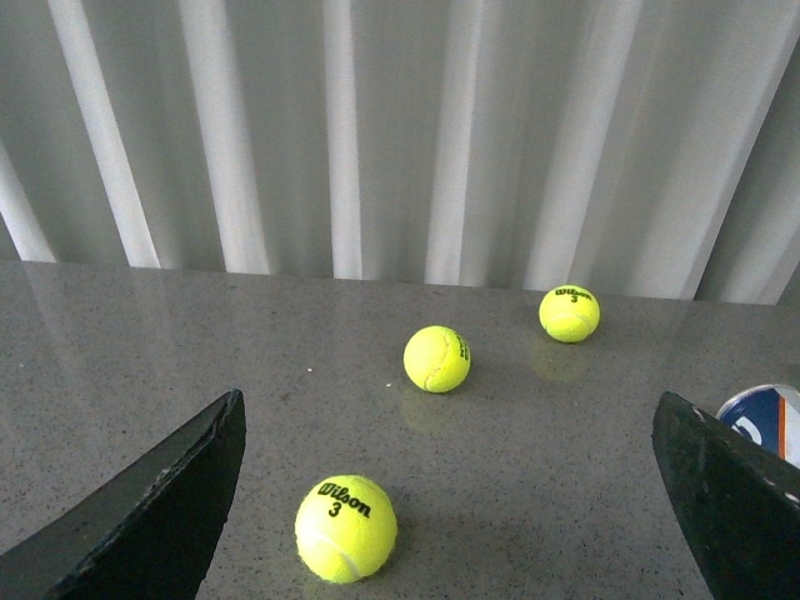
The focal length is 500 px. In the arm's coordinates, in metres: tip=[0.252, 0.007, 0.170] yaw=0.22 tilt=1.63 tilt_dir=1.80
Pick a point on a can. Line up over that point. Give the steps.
Can: pixel (773, 418)
Going straight down, the gripper lands: below the image
Gap right in the image: about 0.248 m
Gap up in the image: about 0.183 m
Image right, in the arm's axes = (cos(yaw), sin(yaw)) = (cos(0.22), sin(0.22)) = (0.976, 0.218)
Image up, in the arm's axes = (-sin(yaw), cos(yaw)) = (-0.218, 0.976)
Move = gap right * image right + gap up * image up = 0.248 * (0.976, 0.218) + 0.183 * (-0.218, 0.976) = (0.202, 0.233) m
Goal = tip + move = (0.252, 0.007) + (0.202, 0.233) = (0.454, 0.240) m
Distance to move = sqrt(0.202^2 + 0.233^2) = 0.308 m
Lined up to begin with (within 0.02 m)? 0.308 >= 0.02, so no
